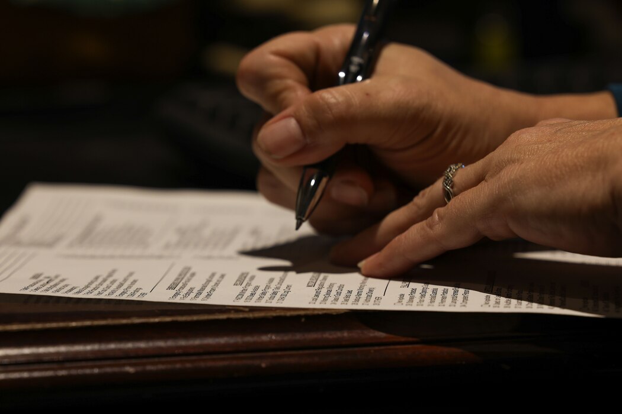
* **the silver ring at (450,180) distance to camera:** 44.5 cm
